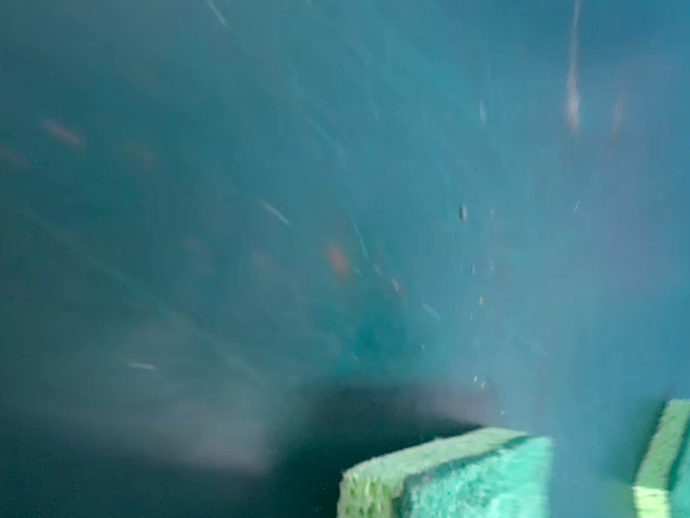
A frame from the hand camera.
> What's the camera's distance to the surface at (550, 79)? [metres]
0.185 metres
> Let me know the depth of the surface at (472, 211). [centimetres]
14.8 centimetres
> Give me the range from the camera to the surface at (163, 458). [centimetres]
8.6 centimetres
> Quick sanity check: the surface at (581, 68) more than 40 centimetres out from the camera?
no
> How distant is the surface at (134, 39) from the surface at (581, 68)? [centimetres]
17.8 centimetres
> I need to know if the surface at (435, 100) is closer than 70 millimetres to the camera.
no
